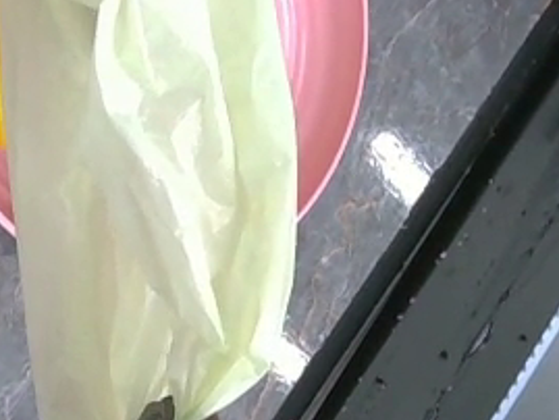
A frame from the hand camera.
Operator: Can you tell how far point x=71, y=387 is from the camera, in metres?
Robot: 0.153 metres.
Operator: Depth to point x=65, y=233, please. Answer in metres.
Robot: 0.150 metres.
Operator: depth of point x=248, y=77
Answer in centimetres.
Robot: 15.1 centimetres.
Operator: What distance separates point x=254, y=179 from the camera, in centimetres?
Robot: 14.7 centimetres.
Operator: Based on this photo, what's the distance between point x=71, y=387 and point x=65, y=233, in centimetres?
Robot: 3.0 centimetres.
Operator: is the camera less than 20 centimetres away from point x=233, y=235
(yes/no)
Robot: Yes.
